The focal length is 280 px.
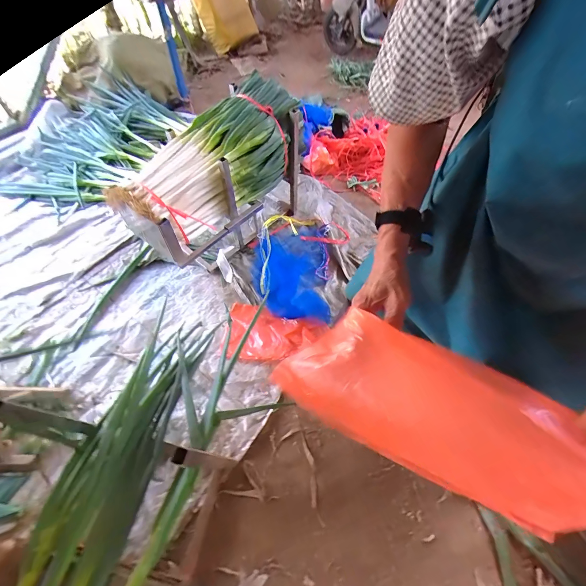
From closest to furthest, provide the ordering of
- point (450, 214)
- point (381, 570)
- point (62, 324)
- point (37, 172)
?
1. point (450, 214)
2. point (381, 570)
3. point (62, 324)
4. point (37, 172)

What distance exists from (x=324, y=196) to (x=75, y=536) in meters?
1.46

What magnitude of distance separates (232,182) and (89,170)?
101.3cm

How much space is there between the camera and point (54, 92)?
1886mm

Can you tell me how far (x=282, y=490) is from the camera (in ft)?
2.62

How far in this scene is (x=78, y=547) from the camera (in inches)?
22.54

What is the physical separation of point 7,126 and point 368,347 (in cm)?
259.0

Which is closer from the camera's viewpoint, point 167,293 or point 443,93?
point 443,93

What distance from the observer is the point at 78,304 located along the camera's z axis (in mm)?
1123

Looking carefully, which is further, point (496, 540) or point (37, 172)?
point (37, 172)

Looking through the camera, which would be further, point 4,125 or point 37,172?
point 4,125

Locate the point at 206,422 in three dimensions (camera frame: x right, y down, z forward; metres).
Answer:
(-0.199, 0.299, 0.654)

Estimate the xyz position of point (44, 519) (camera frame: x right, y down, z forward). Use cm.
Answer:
(-51.2, 46.5, 58.3)

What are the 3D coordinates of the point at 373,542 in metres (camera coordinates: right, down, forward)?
(0.211, 0.655, 0.743)

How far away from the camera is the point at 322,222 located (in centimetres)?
135.8

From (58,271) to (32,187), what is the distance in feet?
2.18

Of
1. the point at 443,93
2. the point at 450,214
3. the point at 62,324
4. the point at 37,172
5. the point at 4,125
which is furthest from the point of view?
the point at 4,125

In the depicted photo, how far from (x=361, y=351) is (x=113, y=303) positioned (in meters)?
1.10

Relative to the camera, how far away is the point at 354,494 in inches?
31.25

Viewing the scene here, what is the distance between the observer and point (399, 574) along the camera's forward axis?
0.71 m

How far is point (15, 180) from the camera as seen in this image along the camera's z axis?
60.16 inches

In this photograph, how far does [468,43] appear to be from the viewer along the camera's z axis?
230 millimetres

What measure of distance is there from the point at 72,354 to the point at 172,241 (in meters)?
0.55
